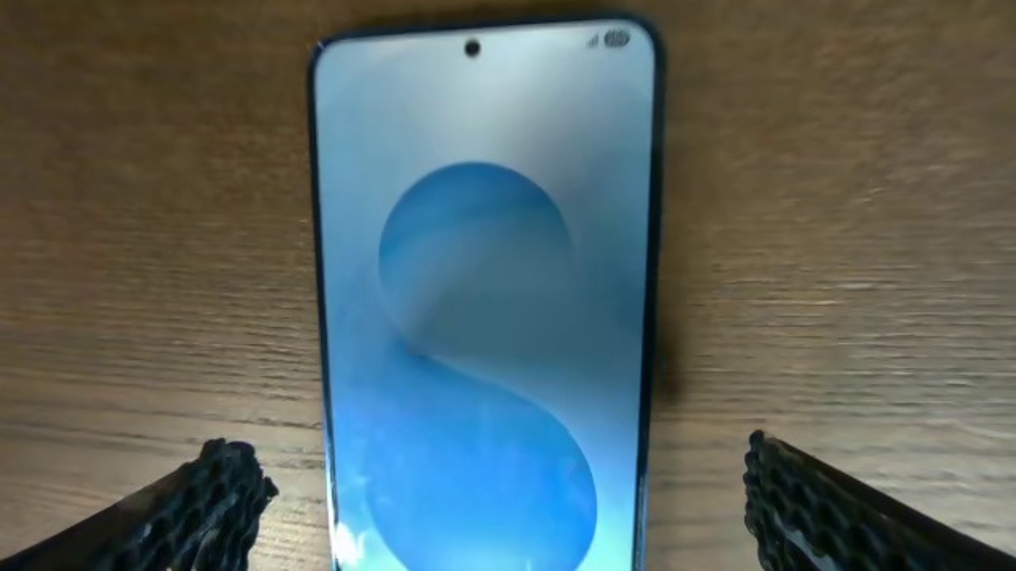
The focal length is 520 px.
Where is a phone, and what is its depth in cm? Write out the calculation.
Position in the image: (484, 124)
Edges: (319, 294), (653, 294)
Size in the image = 653 - 319 = 334 px
Actual size ≈ 7.6 cm
Depth = focal length × actual size / size in the image = 520 × 7.6 / 334 = 11.8 cm
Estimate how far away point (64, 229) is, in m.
0.144
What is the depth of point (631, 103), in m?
0.103
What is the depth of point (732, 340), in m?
0.111
